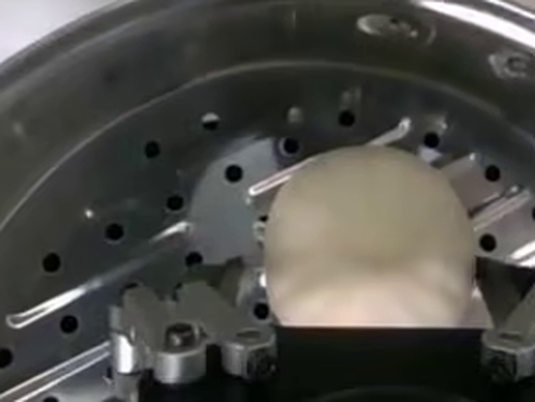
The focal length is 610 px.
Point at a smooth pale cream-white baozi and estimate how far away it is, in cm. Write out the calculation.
Pixel: (368, 237)
Edge pixels: (264, 237), (474, 237)
Size in pixels = 474 − 264 = 210 px
Physical size ≈ 8.3 cm
Depth = focal length × physical size / size in pixels = 610 × 8.3 / 210 = 24.1 cm
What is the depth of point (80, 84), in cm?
19.2
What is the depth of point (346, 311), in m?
0.224
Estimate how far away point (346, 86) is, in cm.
24.9
